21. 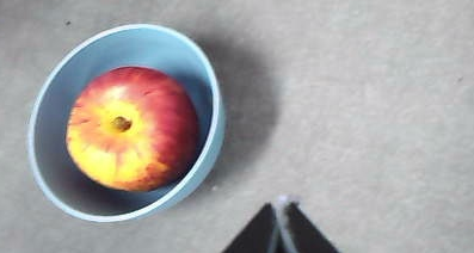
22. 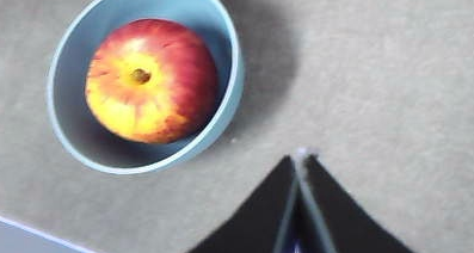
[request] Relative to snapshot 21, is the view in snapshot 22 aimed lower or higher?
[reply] Lower.
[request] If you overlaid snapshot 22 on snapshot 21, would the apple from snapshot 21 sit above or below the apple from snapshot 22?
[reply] Below.
